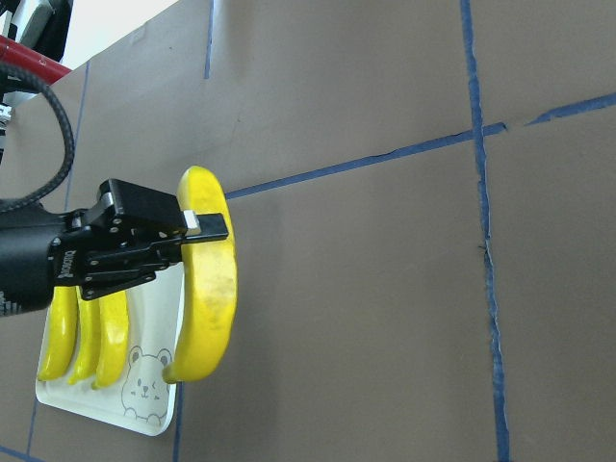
> In terms of depth, which comes first from the camera: pixel (408, 212) or pixel (15, 176)?
pixel (408, 212)
> So how far away from us is pixel (265, 286) in this picture?
537 mm
> whats closer to the camera pixel (554, 320) or pixel (37, 337)
pixel (554, 320)
> Pixel (304, 412) is how far from the camera?
468 mm
> What distance is pixel (364, 137) from the camera at?
496 mm
> Please determine how far apart pixel (554, 320) and pixel (304, 412) are.
260 mm
